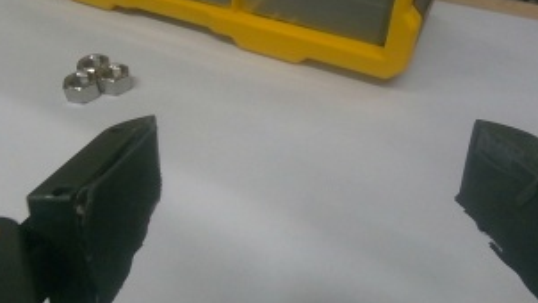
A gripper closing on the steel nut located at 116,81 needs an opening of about 2.0 cm.
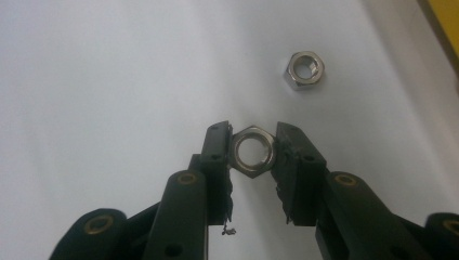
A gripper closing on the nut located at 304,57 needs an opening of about 2.0 cm.
